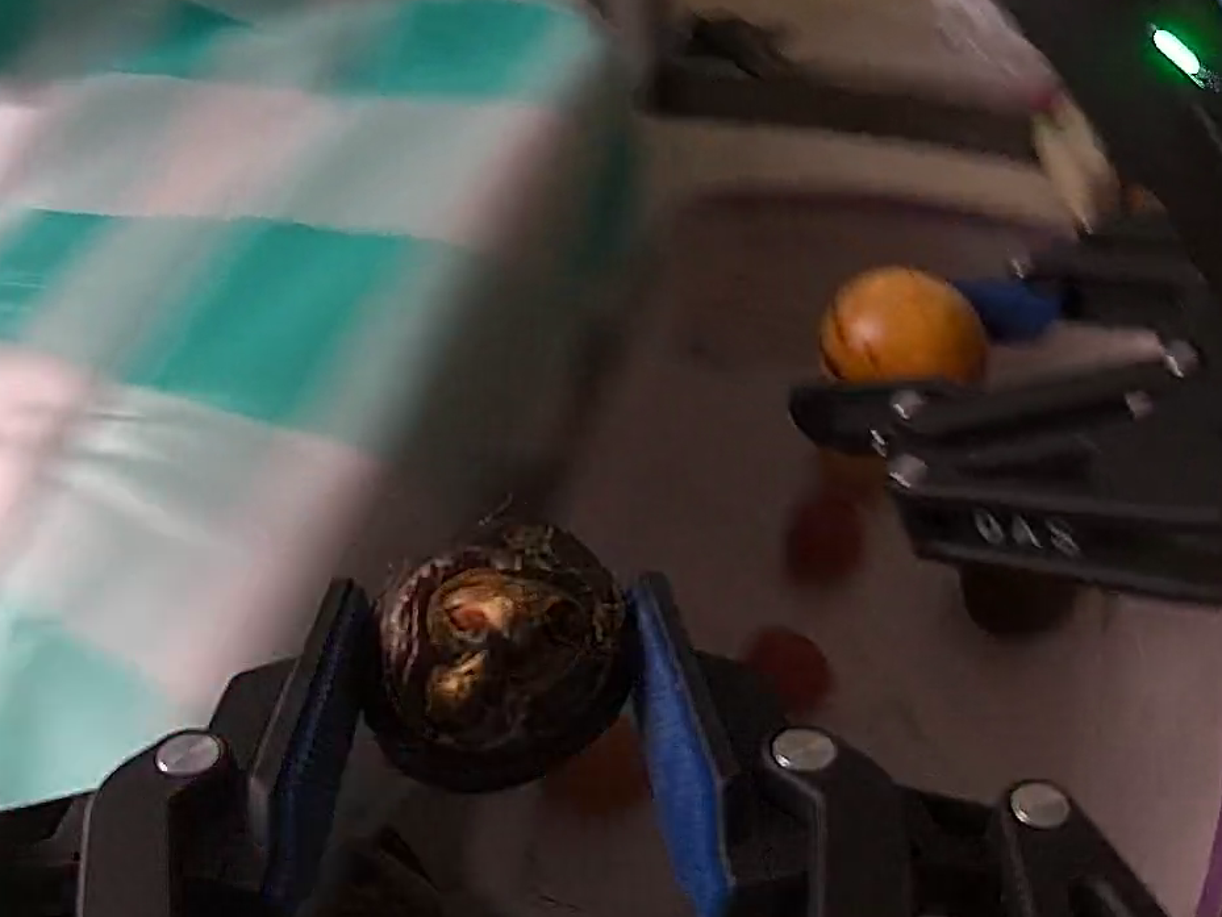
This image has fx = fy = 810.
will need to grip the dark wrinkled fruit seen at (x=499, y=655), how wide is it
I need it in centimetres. 4.1cm.
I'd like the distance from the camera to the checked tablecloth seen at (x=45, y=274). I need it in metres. 0.216m.
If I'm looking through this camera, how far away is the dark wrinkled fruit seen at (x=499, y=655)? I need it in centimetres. 10.3cm.
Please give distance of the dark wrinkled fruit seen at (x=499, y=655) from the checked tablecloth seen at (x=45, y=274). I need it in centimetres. 19.2cm.
